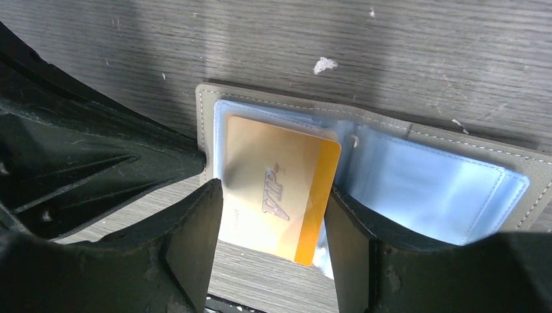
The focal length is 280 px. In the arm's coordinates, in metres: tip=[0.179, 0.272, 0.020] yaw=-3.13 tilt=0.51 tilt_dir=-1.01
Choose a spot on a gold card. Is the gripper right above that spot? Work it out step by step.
Gold card: pixel (280, 177)
Going straight down, the gripper lands at: (271, 189)
Error right in the picture ~ 0.006 m
Error up in the picture ~ 0.012 m
Picture right, in the arm's axes = (cos(yaw), sin(yaw)) = (cos(-3.13), sin(-3.13)) = (-1.000, -0.012)
Picture up, in the arm's axes = (-sin(yaw), cos(yaw)) = (0.012, -1.000)
Move = error right * picture right + error up * picture up = 0.006 * (-1.000, -0.012) + 0.012 * (0.012, -1.000) = (-0.006, -0.012) m
Goal = tip + move = (0.179, 0.272) + (-0.006, -0.012) = (0.173, 0.260) m
Length of the move = sqrt((-0.006)**2 + (-0.012)**2) = 0.013 m
Lined up (within 0.02 m)? 0.013 < 0.02, so yes
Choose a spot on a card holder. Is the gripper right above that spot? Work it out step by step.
Card holder: pixel (455, 147)
Going straight down, the gripper lands at: (271, 189)
Error right in the picture ~ 0.082 m
Error up in the picture ~ 0.032 m
Picture right, in the arm's axes = (cos(yaw), sin(yaw)) = (cos(-3.13), sin(-3.13)) = (-1.000, -0.012)
Picture up, in the arm's axes = (-sin(yaw), cos(yaw)) = (0.012, -1.000)
Move = error right * picture right + error up * picture up = 0.082 * (-1.000, -0.012) + 0.032 * (0.012, -1.000) = (-0.082, -0.033) m
Goal = tip + move = (0.179, 0.272) + (-0.082, -0.033) = (0.097, 0.239) m
Length of the move = sqrt((-0.082)**2 + (-0.033)**2) = 0.088 m
Lined up (within 0.02 m)? 0.088 >= 0.02, so no
